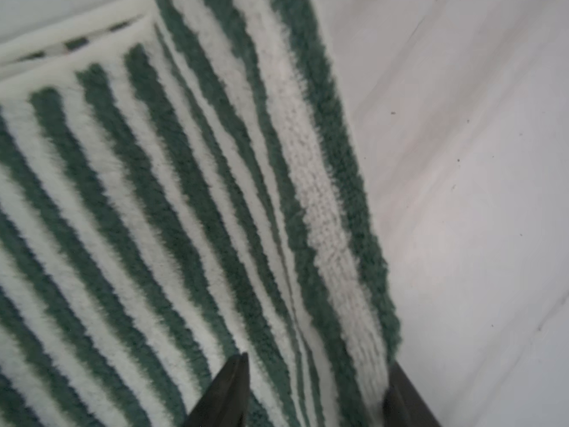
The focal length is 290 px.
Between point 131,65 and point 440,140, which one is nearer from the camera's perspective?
point 131,65

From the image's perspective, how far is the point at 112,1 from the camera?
0.108 metres

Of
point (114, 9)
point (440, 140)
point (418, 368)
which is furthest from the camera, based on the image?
point (418, 368)

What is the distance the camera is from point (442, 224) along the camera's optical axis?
0.139 m

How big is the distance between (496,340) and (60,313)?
216 millimetres

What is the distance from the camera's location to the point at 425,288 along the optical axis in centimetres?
14.6

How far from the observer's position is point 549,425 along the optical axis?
17.4cm

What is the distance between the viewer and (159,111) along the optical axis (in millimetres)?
112

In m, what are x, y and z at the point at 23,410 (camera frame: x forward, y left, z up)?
(0.136, 0.108, -0.077)

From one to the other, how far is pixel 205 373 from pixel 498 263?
0.157 metres

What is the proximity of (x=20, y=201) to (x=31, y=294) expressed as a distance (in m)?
0.034

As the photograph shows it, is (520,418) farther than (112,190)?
Yes

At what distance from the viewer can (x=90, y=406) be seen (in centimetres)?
13.7

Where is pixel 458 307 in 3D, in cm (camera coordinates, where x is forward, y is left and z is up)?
(15.0, -9.6, -4.8)

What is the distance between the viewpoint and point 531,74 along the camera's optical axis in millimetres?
127

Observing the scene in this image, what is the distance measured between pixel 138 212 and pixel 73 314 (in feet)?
0.157

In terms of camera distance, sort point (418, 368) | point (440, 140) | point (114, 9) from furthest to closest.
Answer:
point (418, 368) → point (440, 140) → point (114, 9)

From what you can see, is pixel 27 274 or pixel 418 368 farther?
pixel 418 368

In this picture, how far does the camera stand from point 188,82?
0.110 m

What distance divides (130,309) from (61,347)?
0.103ft

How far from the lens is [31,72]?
107mm

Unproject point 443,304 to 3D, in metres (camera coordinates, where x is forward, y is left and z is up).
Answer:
(0.149, -0.086, -0.046)
